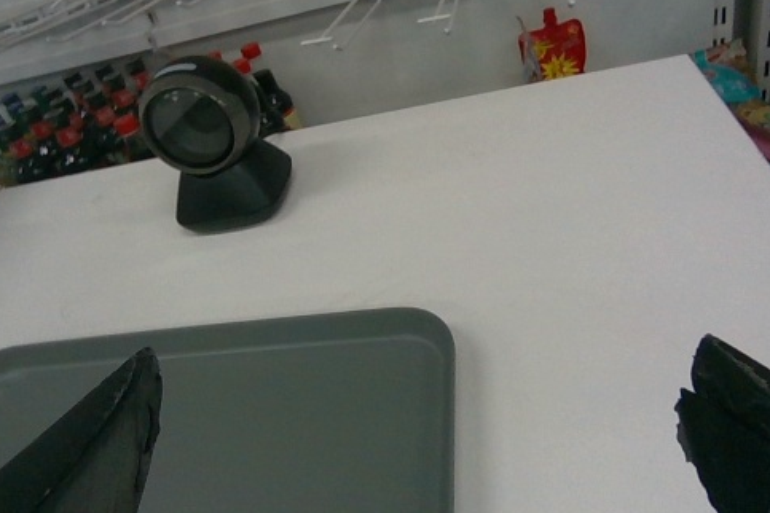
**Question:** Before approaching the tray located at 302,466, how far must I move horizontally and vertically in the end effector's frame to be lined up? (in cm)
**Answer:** left: 4.1 cm, down: 20.4 cm

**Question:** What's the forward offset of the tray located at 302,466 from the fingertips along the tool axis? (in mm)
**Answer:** 142 mm

